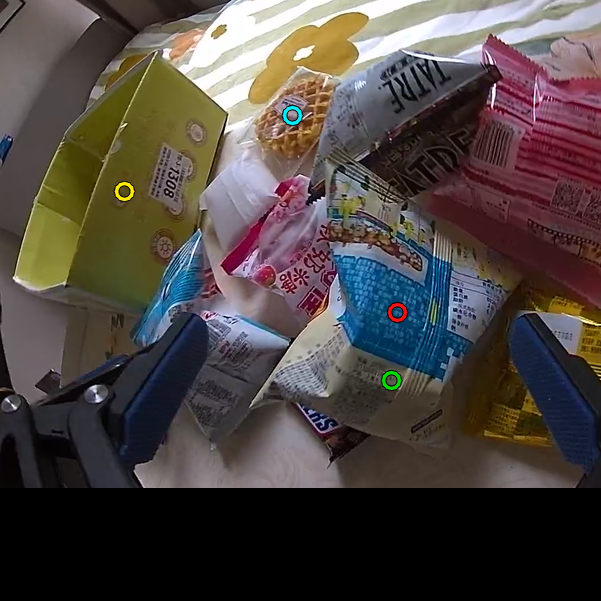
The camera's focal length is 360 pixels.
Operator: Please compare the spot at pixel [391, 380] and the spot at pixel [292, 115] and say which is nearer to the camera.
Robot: spot at pixel [391, 380]
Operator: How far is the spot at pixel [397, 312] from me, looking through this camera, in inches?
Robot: 5.0
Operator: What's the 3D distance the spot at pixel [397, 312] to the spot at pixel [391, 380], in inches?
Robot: 1.0
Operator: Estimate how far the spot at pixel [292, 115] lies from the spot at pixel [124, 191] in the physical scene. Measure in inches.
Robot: 6.1
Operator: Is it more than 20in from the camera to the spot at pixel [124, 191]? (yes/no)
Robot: No
